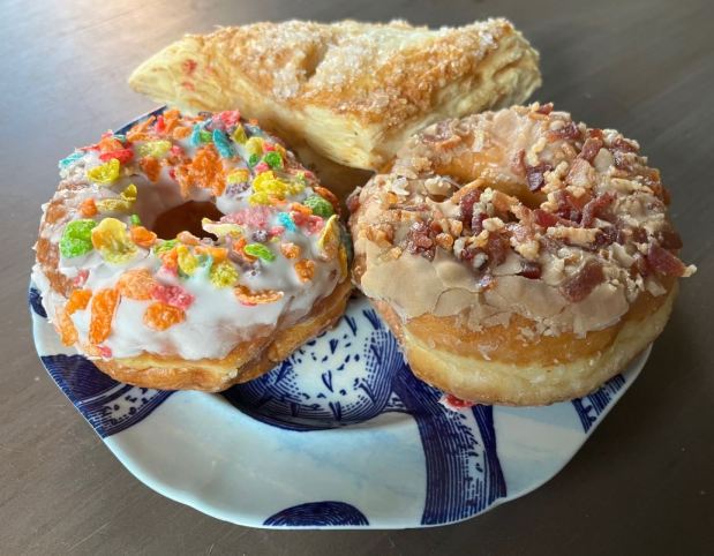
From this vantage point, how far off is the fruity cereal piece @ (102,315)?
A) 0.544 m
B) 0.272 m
B
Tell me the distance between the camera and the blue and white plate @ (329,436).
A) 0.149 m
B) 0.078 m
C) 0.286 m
C
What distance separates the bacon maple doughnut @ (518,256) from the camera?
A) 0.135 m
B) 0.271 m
B
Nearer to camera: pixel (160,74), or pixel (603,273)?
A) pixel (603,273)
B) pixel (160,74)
A
